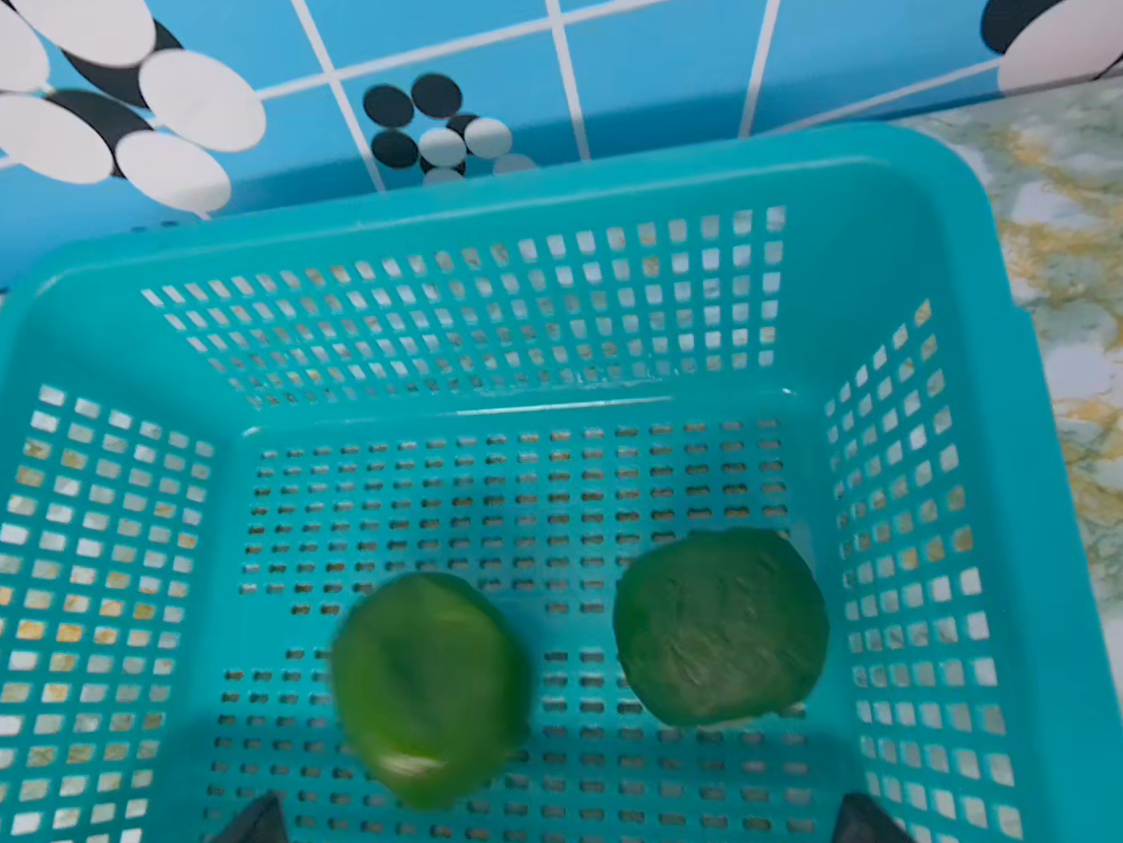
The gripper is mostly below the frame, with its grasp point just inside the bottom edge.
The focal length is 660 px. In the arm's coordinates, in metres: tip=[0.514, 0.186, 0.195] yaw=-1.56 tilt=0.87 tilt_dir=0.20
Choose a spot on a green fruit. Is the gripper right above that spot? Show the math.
Green fruit: at (429, 660)
Where the gripper would land: (644, 781)
Gap right in the picture: about -0.068 m
Gap up in the picture: about 0.037 m
Picture right, in the arm's axes = (cos(yaw), sin(yaw)) = (cos(-1.56), sin(-1.56)) = (0.011, -1.000)
Picture up, in the arm's axes = (-sin(yaw), cos(yaw)) = (1.000, 0.011)
Move = gap right * picture right + gap up * picture up = -0.068 * (0.011, -1.000) + 0.037 * (1.000, 0.011) = (0.036, 0.068) m
Goal = tip + move = (0.514, 0.186) + (0.036, 0.068) = (0.550, 0.254) m
Distance to move = sqrt(0.036^2 + 0.068^2) = 0.077 m
Lined up (within 0.02 m)? 0.077 >= 0.02, so no
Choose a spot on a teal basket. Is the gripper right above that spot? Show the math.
Teal basket: at (495, 381)
Where the gripper would land: (644, 781)
Gap right in the picture: about -0.056 m
Gap up in the picture: about 0.154 m
Picture right, in the arm's axes = (cos(yaw), sin(yaw)) = (cos(-1.56), sin(-1.56)) = (0.011, -1.000)
Picture up, in the arm's axes = (-sin(yaw), cos(yaw)) = (1.000, 0.011)
Move = gap right * picture right + gap up * picture up = -0.056 * (0.011, -1.000) + 0.154 * (1.000, 0.011) = (0.153, 0.058) m
Goal = tip + move = (0.514, 0.186) + (0.153, 0.058) = (0.667, 0.244) m
Distance to move = sqrt(0.153^2 + 0.058^2) = 0.164 m
Lined up (within 0.02 m)? 0.164 >= 0.02, so no
